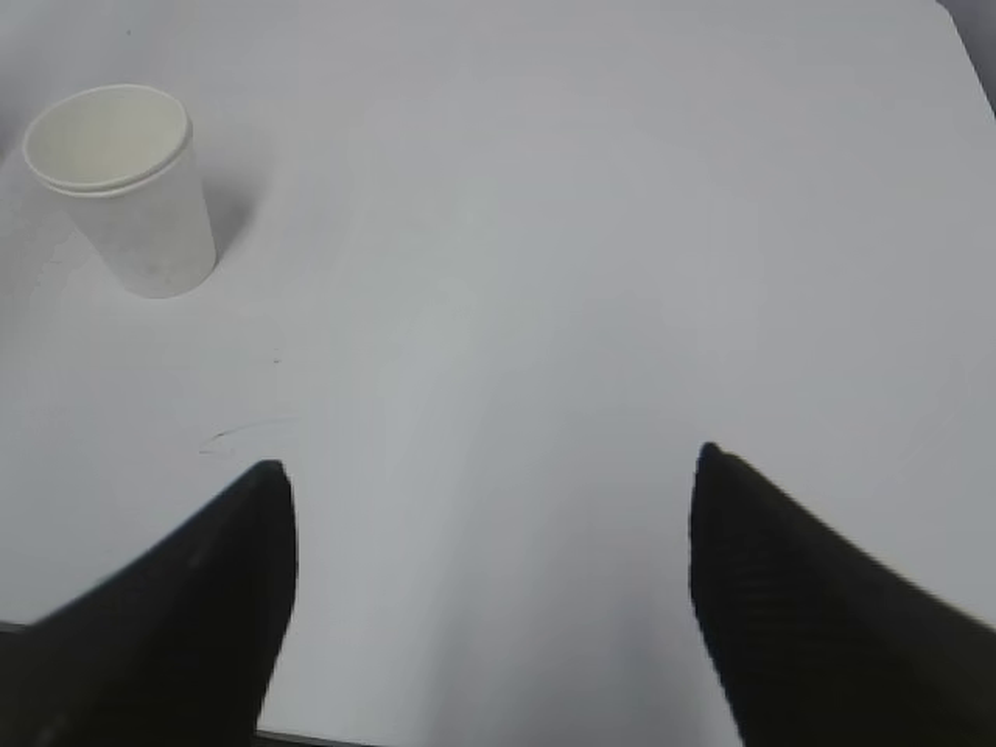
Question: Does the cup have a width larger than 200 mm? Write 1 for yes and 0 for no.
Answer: 0

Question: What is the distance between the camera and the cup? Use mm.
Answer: Around 388 mm

